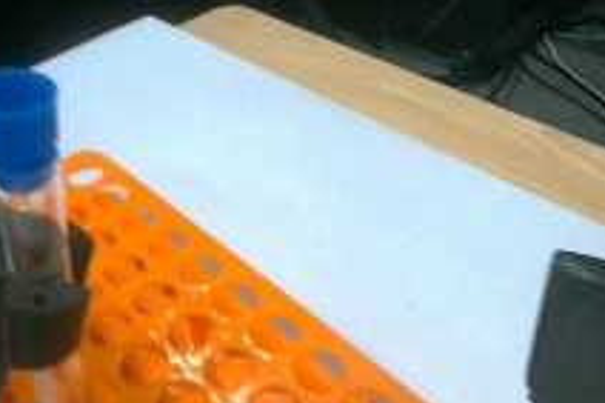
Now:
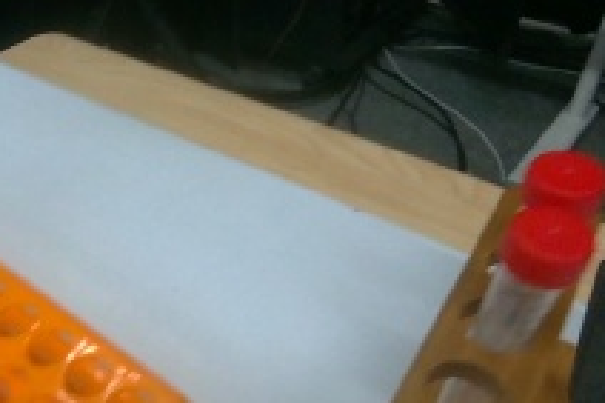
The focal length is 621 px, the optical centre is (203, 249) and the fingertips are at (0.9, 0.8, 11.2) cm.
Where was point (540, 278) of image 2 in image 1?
out of view
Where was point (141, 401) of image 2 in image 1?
out of view
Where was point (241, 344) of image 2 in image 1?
[498, 381]
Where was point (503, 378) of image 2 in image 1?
out of view
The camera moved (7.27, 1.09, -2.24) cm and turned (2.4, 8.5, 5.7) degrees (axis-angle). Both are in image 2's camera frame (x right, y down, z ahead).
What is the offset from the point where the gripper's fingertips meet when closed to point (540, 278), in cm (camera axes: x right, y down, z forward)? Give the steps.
Match in image 1: out of view, so can't triangulate
Estimated depth ≈ 15.5 cm
Right of the camera = (x - centre x) * depth / focal length = (540 - 203) * 15.5 / 621 = 8.4 cm
Down from the camera = (y - centre y) * depth / focal length = (278 - 249) * 15.5 / 621 = 0.7 cm
Offset = (right, down, depth) - fingertips = (8.4, 0.7, 15.5) - (0.9, 0.8, 11.2) = (7.5, -0.1, 4.3) cm
Is that point where the fingertips would close? no
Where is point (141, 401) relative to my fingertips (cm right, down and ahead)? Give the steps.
Match in image 1: out of view, so can't triangulate
Estimated depth ≈ 22.4 cm
Right of the camera = (x - centre x) * depth / focal length = (141 - 203) * 22.4 / 621 = -2.2 cm
Down from the camera = (y - centre y) * depth / focal length = (401 - 249) * 22.4 / 621 = 5.5 cm
Offset = (right, down, depth) - fingertips = (-2.2, 5.5, 22.4) - (0.9, 0.8, 11.2) = (-3.1, 4.7, 11.2) cm
Is that point where the fingertips would close? no
